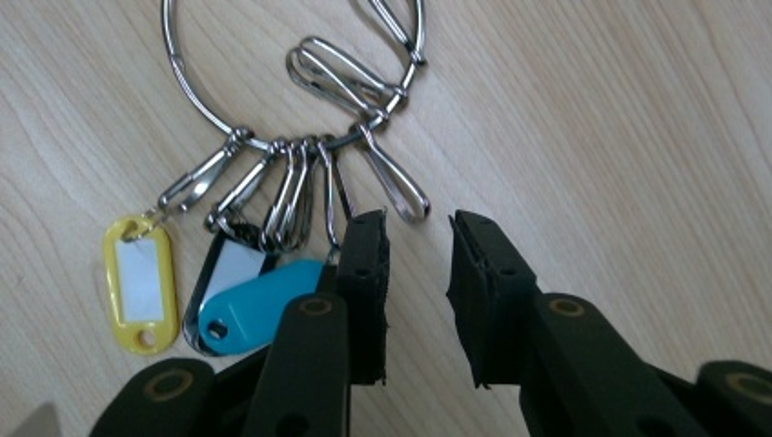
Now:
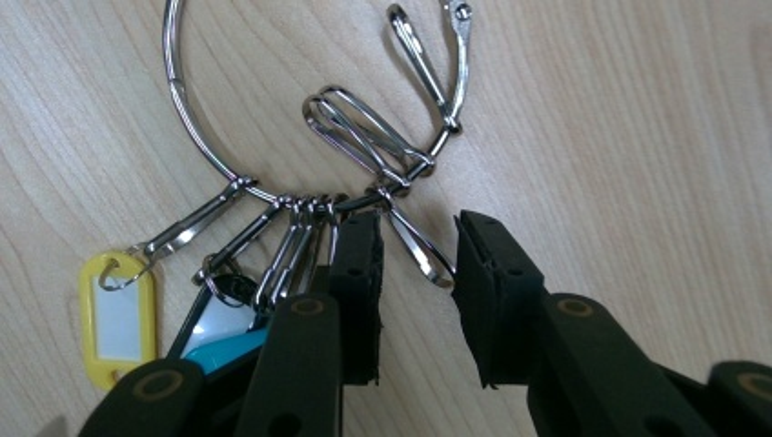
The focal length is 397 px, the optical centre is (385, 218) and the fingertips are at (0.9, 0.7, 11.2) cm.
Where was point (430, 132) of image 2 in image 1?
[400, 70]
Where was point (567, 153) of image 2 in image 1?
[526, 74]
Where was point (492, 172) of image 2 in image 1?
[461, 99]
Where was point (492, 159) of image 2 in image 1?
[459, 88]
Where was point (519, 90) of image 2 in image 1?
[473, 25]
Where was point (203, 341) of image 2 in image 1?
[219, 289]
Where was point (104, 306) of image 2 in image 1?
[126, 272]
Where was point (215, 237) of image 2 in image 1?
[220, 191]
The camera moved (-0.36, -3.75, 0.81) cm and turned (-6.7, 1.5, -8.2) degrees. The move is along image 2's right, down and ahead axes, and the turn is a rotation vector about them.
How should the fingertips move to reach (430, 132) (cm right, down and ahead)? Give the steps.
Same point in image 1: (400, 70)
Lens distortion: small
Without the rotation = (400, 70) rotated by (6.7, -1.5, 8.2) degrees = (416, 18)
Parallax in y = 18 − 132 = -114 px
Pixels from centre = 18 − 218 = -200 px
Depth = (focal length × move down − pixels from centre × move ahead) / parallax = (397 × (-3.75) − (-200) × 0.81) / (-114) = (-1488.75 − (-162)) / (-114) = -1326.75 / (-114) = 11.6 cm
Right of the camera = (x − centre x) × depth / focal length = (430 − 385) × 11.6 / 397 = 1.3 cm
Down from the camera = (y − centre y) × depth / focal length = (132 − 218) × 11.6 / 397 = -2.5 cm
From the fingertips = (right, down, depth) − fingertips = (1.3, -2.5, 11.6) − (0.9, 0.7, 11.2) = (0.4, -3.2, 0.4) cm
Between the fingers? no
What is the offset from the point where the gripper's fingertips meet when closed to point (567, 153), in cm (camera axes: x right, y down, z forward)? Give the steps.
Same point in image 1: (526, 74)
Lens distortion: small
Without the rotation = (526, 74) rotated by (6.7, -1.5, 8.2) degrees = (544, 43)
Parallax in y = 43 − 153 = -110 px
Pixels from centre = 43 − 218 = -175 px
Depth = (focal length × move down − pixels from centre × move ahead) / parallax = (397 × (-3.75) − (-175) × 0.81) / (-110) = (-1488.75 − (-141.75)) / (-110) = -1347 / (-110) = 12.2 cm
Right of the camera = (x − centre x) × depth / focal length = (567 − 385) × 12.2 / 397 = 5.6 cm
Down from the camera = (y − centre y) × depth / focal length = (153 − 218) × 12.2 / 397 = -2.0 cm
From the fingertips = (right, down, depth) − fingertips = (5.6, -2.0, 12.2) − (0.9, 0.7, 11.2) = (4.7, -2.7, 1.0) cm
Between the fingers? no
